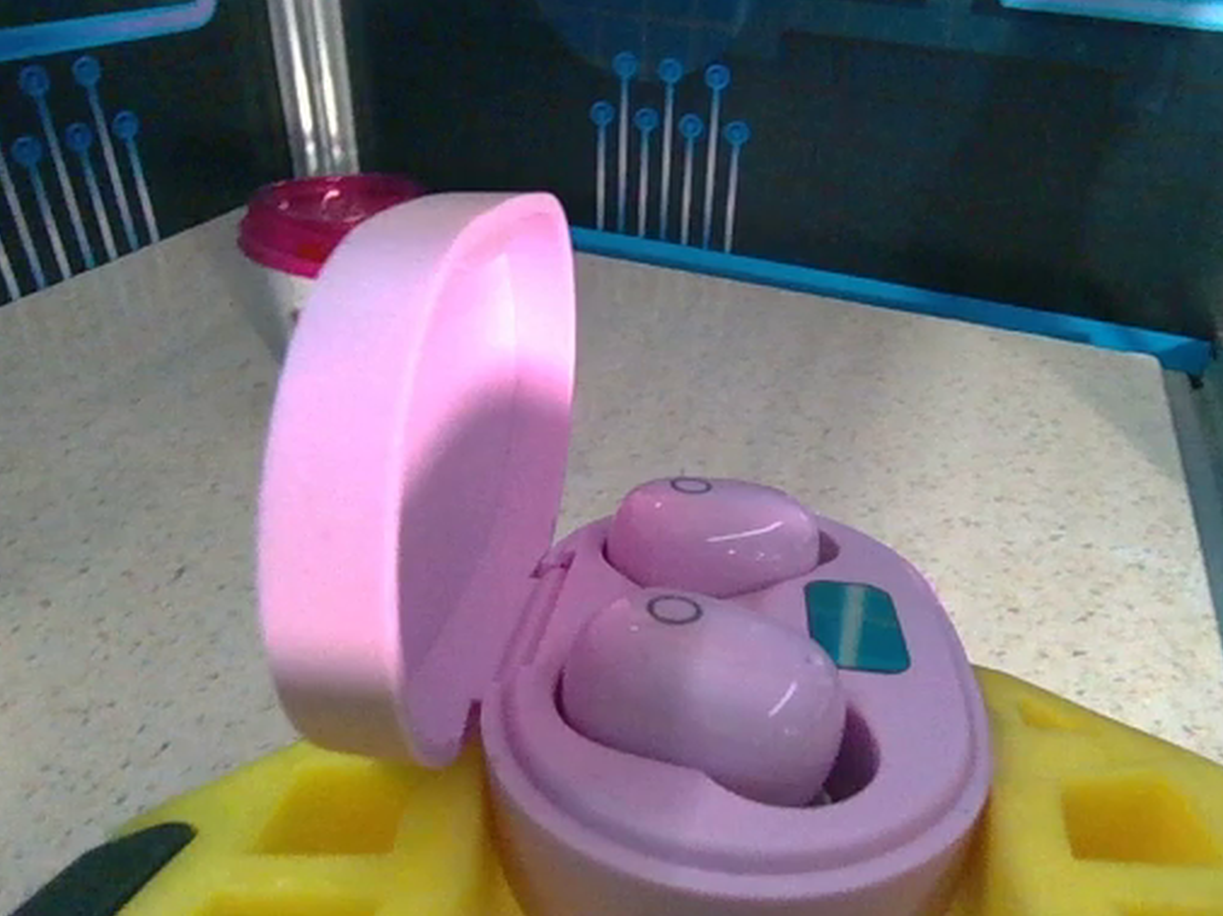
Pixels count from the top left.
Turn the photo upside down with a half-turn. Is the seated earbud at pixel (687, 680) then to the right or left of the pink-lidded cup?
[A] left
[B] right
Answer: A
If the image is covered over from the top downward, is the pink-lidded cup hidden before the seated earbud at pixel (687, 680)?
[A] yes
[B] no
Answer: A
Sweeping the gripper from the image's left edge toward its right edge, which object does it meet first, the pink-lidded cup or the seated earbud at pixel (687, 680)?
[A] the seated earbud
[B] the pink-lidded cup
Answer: B
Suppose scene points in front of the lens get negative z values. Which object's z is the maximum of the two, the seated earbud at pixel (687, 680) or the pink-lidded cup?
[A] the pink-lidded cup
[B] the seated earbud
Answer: B
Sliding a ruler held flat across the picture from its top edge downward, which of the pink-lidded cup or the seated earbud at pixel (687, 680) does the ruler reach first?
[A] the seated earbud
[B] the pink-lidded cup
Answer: B
